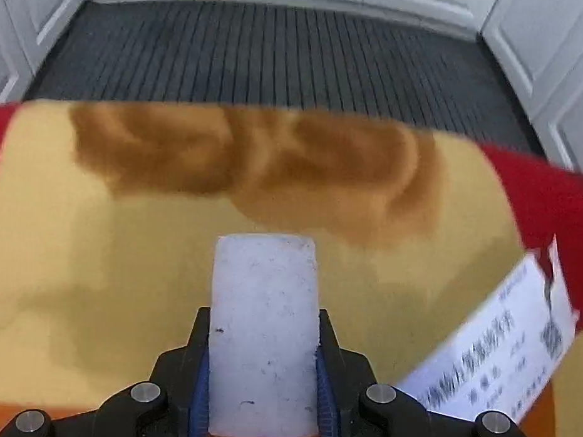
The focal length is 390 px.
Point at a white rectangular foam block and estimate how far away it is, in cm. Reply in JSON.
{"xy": [265, 334], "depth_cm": 8.8}
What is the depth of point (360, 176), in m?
0.167
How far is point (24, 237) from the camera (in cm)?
14.2
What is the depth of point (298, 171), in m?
0.165
